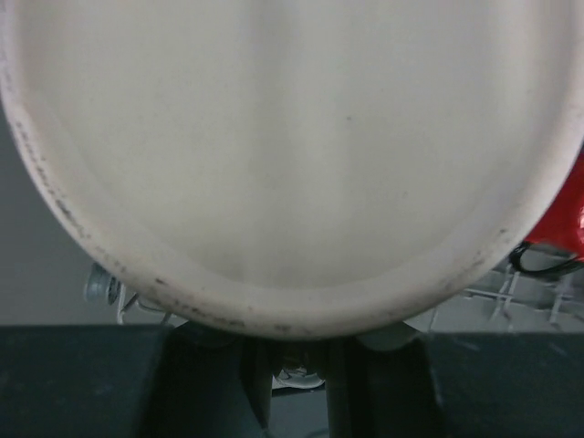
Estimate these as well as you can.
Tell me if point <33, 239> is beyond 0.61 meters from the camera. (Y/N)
N.
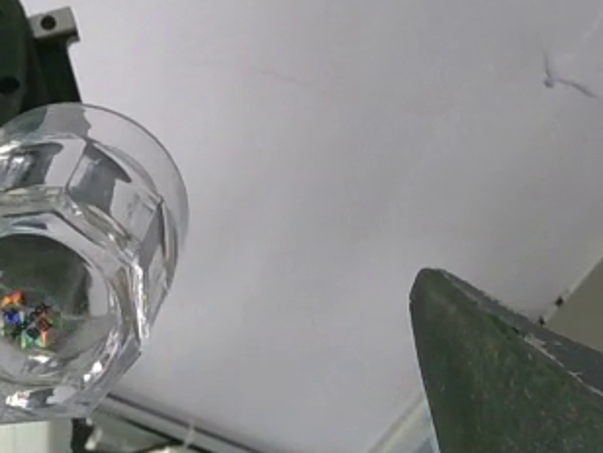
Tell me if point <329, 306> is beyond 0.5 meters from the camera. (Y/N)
Y.
